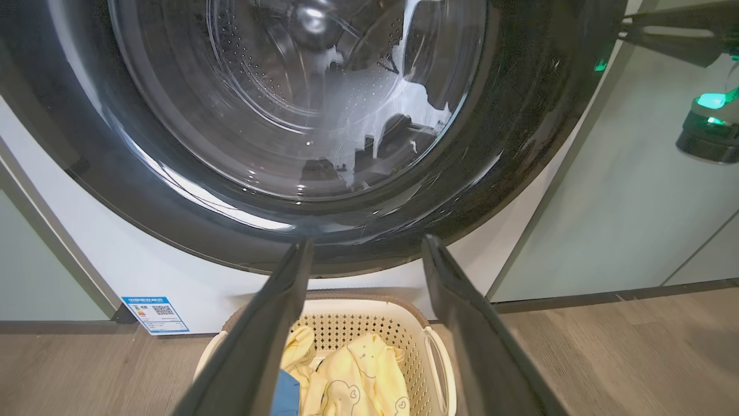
<question>Say the depth of the point at (412, 155). No need to be exact.</question>
<answer>about 29 centimeters</answer>
<question>Say the depth of the point at (405, 269). No need to be exact.</question>
<answer>about 42 centimeters</answer>
<question>Say the depth of the point at (191, 210). No need to be exact.</question>
<answer>about 29 centimeters</answer>
